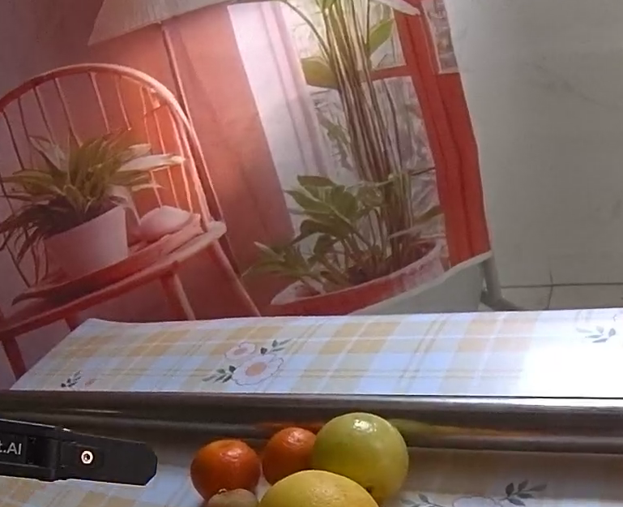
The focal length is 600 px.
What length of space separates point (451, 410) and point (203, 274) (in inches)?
30.65

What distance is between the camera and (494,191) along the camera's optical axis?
1.325 m

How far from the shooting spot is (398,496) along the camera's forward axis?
27.8 centimetres

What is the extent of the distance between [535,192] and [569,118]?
190 millimetres

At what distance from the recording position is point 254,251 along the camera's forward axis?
1.049 metres

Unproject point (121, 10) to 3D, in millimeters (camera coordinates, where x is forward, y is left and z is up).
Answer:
(868, 304, 392)

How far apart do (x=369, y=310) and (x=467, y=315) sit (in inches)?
27.25

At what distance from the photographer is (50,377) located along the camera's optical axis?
1.857 feet

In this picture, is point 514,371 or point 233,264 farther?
point 233,264

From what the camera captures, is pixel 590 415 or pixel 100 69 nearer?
pixel 590 415

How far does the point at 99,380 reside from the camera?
1.689 feet

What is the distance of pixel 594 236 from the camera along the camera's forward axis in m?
1.275

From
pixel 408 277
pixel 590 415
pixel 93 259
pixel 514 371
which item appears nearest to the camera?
pixel 590 415

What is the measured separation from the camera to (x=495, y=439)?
27.3cm

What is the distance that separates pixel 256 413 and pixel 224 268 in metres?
0.702

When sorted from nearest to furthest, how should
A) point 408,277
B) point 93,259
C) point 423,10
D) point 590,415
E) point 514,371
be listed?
1. point 590,415
2. point 514,371
3. point 93,259
4. point 423,10
5. point 408,277

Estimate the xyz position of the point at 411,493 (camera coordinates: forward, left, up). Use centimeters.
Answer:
(27.7, -4.8, -11.7)

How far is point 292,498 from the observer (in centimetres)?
22.8

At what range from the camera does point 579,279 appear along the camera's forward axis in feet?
4.365

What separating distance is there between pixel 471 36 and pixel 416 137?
322mm

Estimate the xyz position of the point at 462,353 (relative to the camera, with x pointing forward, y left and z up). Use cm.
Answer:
(38.2, -9.9, -6.4)

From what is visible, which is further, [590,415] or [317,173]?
[317,173]

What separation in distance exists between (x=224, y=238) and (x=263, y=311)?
15.3cm
